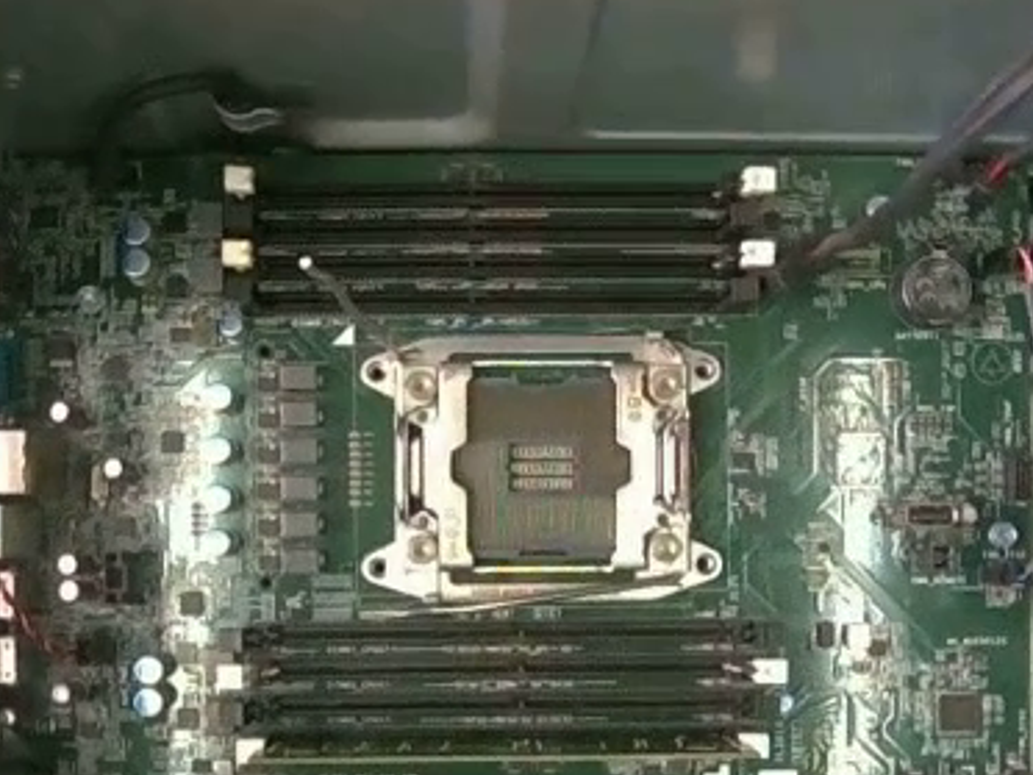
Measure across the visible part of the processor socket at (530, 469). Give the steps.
Real size: about 8.4 cm
Edges: (395, 469), (690, 469)
Apparent size = 690 - 395 = 295 px
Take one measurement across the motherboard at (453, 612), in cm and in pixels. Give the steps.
Real size: about 28.3 cm
Edges: (46, 629), (1020, 589)
Apparent size = sqrt((1020 - 46)^2 + (629 - 589)^2) = 975 px
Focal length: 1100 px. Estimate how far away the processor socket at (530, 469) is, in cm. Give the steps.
Distance = focal length * real size / apparent size = 1100 * 8.4 / 295 = 31.3 cm
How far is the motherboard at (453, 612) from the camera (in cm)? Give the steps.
Distance = focal length * real size / apparent size = 1100 * 28.3 / 975 = 31.9 cm
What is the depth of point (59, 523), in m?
0.314
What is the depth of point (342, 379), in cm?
31.5
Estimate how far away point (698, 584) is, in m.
0.316
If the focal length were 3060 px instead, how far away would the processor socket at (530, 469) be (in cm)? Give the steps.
Distance = focal length * real size / apparent size = 3060 * 8.4 / 295 = 87.1 cm
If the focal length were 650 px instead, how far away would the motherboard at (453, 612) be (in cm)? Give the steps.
Distance = focal length * real size / apparent size = 650 * 28.3 / 975 = 18.9 cm
